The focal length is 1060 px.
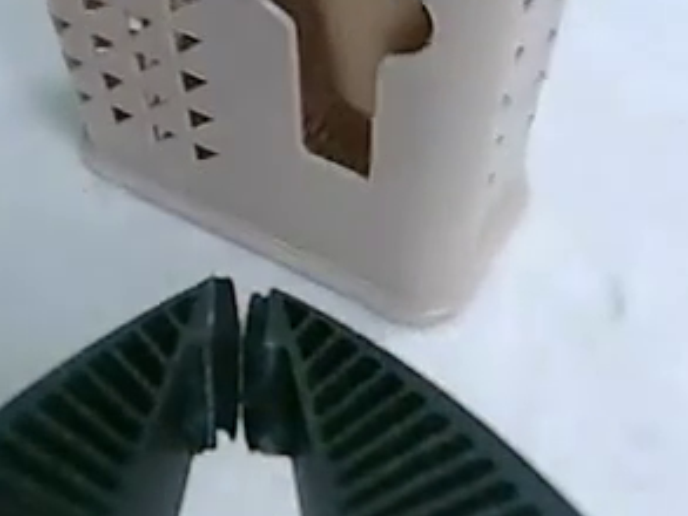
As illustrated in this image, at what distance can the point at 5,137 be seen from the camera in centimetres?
36.2

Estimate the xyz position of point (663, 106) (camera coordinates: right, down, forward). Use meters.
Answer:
(0.113, -0.054, 0.376)

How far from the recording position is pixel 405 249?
300mm

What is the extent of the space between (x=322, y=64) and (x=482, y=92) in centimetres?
4.2

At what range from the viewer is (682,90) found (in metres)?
0.381

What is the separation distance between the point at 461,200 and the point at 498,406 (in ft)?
0.210

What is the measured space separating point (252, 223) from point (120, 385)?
0.209 meters

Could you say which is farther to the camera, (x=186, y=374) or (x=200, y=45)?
(x=200, y=45)

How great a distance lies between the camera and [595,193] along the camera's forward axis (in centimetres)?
35.4

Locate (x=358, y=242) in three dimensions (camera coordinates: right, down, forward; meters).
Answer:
(0.004, -0.004, 0.302)

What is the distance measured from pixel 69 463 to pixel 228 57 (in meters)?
0.171

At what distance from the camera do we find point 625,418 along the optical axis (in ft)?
1.014

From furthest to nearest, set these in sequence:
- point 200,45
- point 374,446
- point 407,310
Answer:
point 407,310, point 200,45, point 374,446

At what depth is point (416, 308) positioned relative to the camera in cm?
32.3

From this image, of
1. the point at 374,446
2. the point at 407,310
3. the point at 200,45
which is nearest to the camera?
the point at 374,446

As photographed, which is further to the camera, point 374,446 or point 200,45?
point 200,45

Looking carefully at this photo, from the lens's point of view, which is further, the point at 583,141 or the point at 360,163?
the point at 583,141

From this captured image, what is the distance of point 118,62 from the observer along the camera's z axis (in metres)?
0.285

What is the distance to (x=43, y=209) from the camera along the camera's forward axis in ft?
1.133

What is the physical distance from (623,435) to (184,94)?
0.154 m

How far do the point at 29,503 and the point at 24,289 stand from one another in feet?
0.796

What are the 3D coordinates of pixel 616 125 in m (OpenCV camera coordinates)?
(0.095, -0.046, 0.371)

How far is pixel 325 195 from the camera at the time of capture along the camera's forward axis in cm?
29.0
